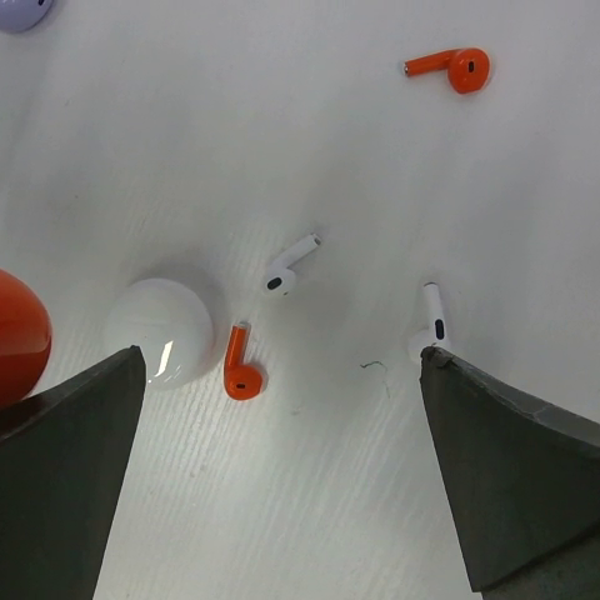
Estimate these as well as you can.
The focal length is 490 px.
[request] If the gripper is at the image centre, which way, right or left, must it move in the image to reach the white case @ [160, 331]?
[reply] left
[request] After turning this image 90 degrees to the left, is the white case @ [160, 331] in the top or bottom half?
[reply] bottom
